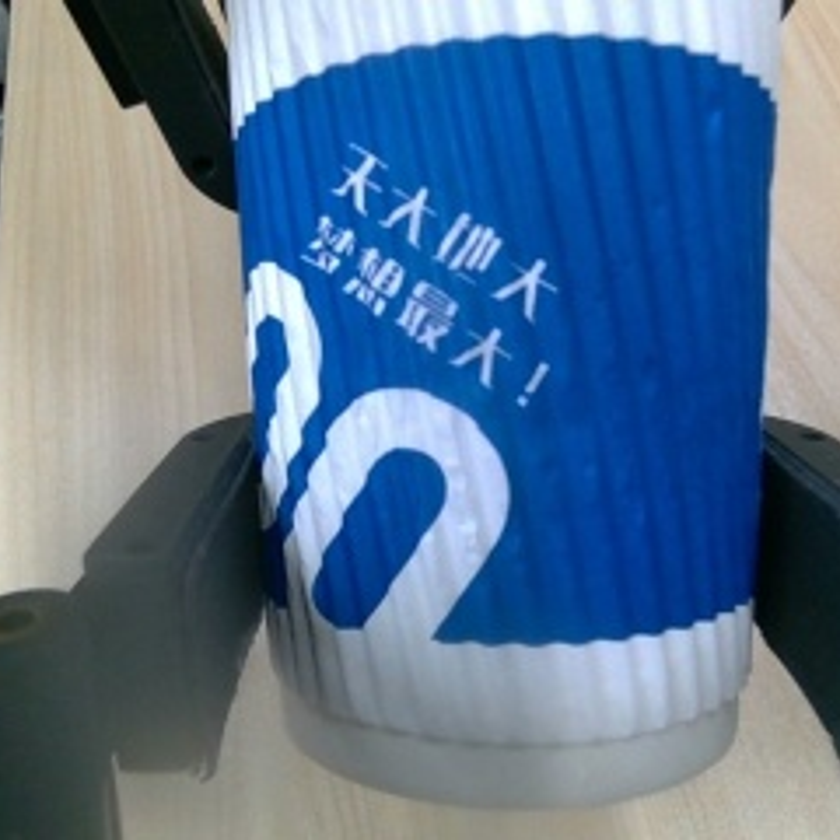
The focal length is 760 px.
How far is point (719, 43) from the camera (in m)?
0.066
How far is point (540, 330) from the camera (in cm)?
6.7
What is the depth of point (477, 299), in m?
0.062
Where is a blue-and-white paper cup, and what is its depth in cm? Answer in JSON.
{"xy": [505, 148], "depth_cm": 5.5}
